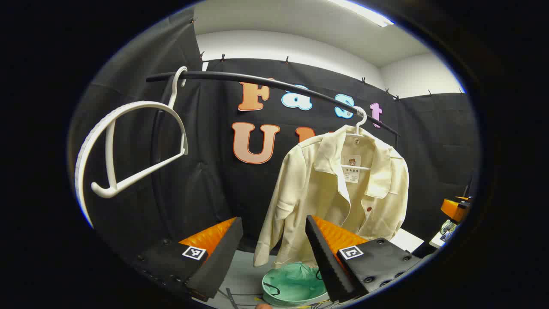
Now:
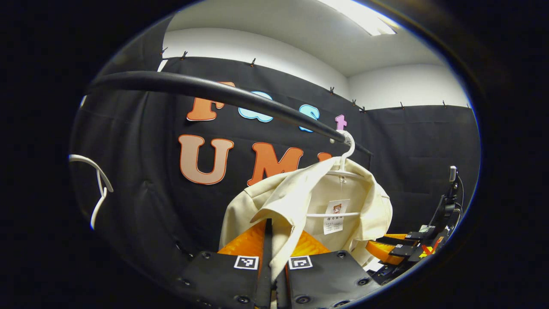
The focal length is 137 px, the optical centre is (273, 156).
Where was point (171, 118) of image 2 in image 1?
[223, 110]
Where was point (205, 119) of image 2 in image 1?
[254, 109]
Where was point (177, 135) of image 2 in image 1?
[230, 123]
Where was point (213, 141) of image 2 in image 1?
[262, 127]
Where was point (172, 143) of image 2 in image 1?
[225, 130]
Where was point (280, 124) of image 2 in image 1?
[319, 111]
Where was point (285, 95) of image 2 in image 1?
[320, 87]
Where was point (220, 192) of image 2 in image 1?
[267, 172]
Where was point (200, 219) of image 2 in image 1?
[246, 196]
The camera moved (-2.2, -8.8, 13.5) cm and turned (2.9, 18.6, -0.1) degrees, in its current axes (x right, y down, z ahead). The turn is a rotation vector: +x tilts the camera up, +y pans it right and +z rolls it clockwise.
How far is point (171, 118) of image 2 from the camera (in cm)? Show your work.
In image 1: (223, 110)
Lens distortion: too large to triangulate
Depth ≈ 68.3 cm
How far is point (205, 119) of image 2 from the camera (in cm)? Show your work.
In image 1: (254, 109)
Lens distortion: too large to triangulate
Depth ≈ 75.5 cm
